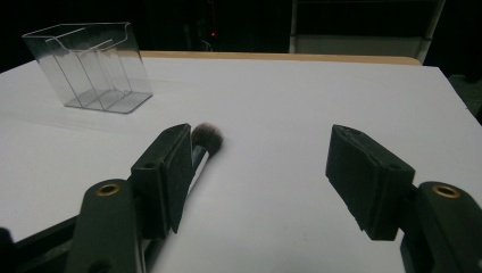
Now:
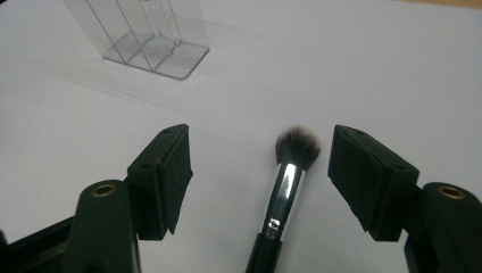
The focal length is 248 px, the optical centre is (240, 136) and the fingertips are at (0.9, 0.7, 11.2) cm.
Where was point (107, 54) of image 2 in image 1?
[69, 103]
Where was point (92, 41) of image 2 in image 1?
[58, 95]
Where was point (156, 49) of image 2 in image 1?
[110, 97]
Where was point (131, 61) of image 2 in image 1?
[88, 106]
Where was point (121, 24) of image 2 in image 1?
[85, 84]
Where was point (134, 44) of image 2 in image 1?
[93, 96]
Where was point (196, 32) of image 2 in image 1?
[143, 86]
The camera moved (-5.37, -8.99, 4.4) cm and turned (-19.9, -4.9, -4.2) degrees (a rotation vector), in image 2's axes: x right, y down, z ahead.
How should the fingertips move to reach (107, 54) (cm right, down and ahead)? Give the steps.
Same point in image 1: (69, 103)
Lens distortion: small
Corrected for the turn = (69, 103) rotated by (19.9, 4.9, 4.2) degrees = (87, -1)
Parallax in y = -1 − 54 = -55 px
Pixels from centre = -1 − 136 = -137 px
Depth = (focal length × move down − pixels from centre × move ahead) ÷ parallax = (248 × (-8.99) − (-137) × 4.4) ÷ (-55) = (-2229.52 − (-602.8)) ÷ (-55) = -1626.72 ÷ (-55) = 29.6 cm
Right of the camera ≈ -16.0 cm
Down from the camera ≈ -9.9 cm
Offset = (right, down, depth) − fingertips = (-16.0, -9.9, 29.6) − (0.9, 0.7, 11.2) = (-16.9, -10.6, 18.4) cm
Between the fingers? no
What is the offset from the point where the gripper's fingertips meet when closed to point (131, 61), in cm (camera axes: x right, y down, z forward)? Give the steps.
Same point in image 1: (88, 106)
Lens distortion: small
Corrected for the turn = (88, 106) rotated by (19.9, 4.9, 4.2) degrees = (106, 3)
Parallax in y = 3 − 61 = -58 px
Pixels from centre = 3 − 136 = -133 px
Depth = (focal length × move down − pixels from centre × move ahead) ÷ parallax = (248 × (-8.99) − (-133) × 4.4) ÷ (-58) = (-2229.52 − (-585.2)) ÷ (-58) = -1644.32 ÷ (-58) = 28.4 cm
Right of the camera ≈ -12.6 cm
Down from the camera ≈ -8.5 cm
Offset = (right, down, depth) − fingertips = (-12.6, -8.5, 28.4) − (0.9, 0.7, 11.2) = (-13.5, -9.2, 17.2) cm
Between the fingers? no
